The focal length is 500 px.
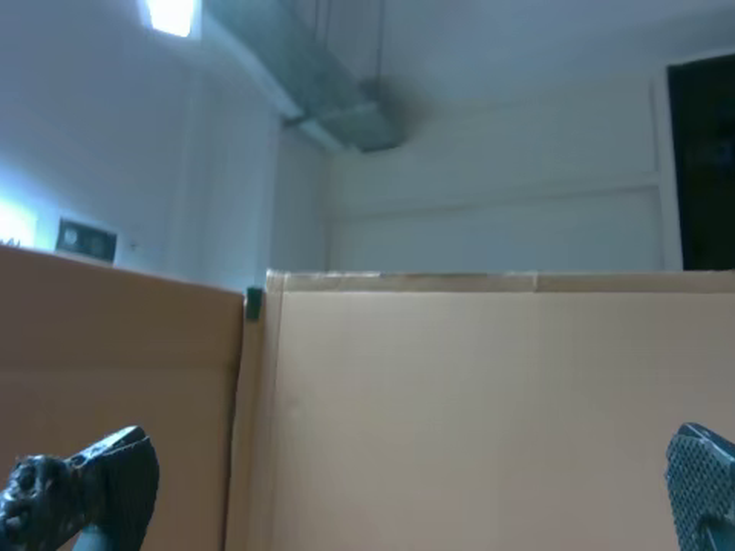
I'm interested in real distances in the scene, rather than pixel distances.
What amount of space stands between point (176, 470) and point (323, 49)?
6.220 ft

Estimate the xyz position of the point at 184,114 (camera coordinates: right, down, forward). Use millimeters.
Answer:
(-925, -824, 2626)

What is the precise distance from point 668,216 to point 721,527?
7.721 feet

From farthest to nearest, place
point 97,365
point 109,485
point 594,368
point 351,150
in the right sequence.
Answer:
point 351,150 → point 594,368 → point 97,365 → point 109,485

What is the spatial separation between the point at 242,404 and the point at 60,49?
1957mm

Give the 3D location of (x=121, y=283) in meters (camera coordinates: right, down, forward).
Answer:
(-0.331, 0.011, 0.706)

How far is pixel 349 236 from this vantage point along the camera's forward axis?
9.132ft

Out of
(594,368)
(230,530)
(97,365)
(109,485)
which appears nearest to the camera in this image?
(109,485)

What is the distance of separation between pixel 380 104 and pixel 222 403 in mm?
2094

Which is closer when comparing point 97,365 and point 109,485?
point 109,485

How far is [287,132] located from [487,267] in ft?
4.106

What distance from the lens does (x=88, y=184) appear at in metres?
2.191

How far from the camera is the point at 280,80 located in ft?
7.784

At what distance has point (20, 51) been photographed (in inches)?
78.61

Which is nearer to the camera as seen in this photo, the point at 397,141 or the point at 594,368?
the point at 594,368

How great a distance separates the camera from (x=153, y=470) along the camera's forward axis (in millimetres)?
98

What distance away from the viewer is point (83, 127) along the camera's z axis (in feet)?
7.163

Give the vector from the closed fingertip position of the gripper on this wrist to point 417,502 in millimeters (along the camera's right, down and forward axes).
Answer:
(75, 341, 717)

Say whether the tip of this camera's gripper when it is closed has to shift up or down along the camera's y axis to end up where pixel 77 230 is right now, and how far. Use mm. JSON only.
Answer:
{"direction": "up", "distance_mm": 219}

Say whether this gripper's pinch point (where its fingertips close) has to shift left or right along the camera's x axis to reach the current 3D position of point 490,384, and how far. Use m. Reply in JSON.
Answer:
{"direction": "right", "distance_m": 0.194}

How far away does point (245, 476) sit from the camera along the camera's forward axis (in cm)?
89.4

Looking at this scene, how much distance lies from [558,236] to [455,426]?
5.594ft

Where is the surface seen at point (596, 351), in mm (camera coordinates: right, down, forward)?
(357, 118, 743)

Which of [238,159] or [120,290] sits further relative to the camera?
[238,159]

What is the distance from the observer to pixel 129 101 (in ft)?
7.767

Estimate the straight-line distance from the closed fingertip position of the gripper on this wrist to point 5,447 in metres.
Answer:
0.649

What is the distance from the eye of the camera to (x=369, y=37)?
2501 millimetres
